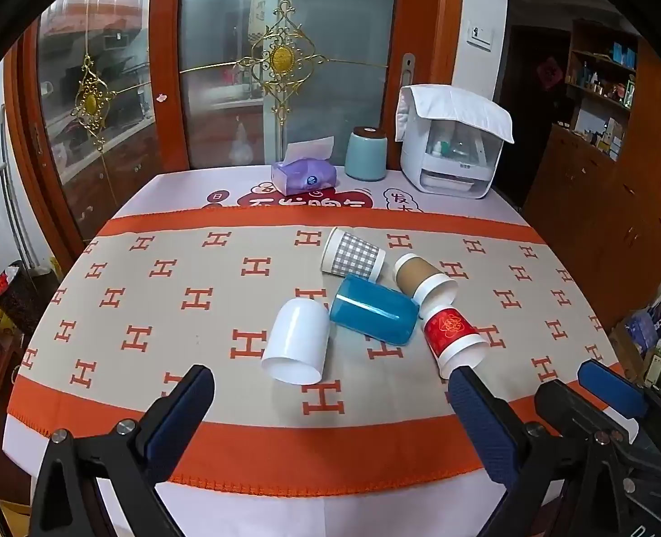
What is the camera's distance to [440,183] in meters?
0.690

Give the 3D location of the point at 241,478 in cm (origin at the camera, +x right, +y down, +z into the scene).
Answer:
(-8.9, 20.8, 20.9)

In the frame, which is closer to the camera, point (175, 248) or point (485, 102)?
point (175, 248)

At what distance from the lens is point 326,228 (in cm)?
53.6

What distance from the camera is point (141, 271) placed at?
415mm

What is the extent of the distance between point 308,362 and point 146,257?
39.0 centimetres

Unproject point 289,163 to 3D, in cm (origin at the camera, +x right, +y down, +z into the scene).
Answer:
(-9.3, -24.4, 61.2)

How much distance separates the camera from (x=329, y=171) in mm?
645

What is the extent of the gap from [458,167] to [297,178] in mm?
412

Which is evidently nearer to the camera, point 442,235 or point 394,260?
point 394,260

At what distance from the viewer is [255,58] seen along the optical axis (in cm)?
59.0

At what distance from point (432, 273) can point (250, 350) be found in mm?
261

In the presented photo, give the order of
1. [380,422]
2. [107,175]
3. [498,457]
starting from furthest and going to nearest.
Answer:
1. [107,175]
2. [380,422]
3. [498,457]

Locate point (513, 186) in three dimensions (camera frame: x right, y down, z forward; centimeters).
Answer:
(181.2, -85.4, 226.4)

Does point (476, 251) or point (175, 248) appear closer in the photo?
point (175, 248)

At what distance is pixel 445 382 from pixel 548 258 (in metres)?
0.498

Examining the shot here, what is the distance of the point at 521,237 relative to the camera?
59.7 centimetres

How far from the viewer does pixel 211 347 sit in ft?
1.061

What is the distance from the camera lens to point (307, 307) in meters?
0.317

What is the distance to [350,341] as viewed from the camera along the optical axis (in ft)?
1.147

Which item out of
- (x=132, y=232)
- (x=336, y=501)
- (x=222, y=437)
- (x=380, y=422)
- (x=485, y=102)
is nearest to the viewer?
(x=336, y=501)

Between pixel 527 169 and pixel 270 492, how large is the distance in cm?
285.6

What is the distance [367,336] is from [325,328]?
0.234 ft
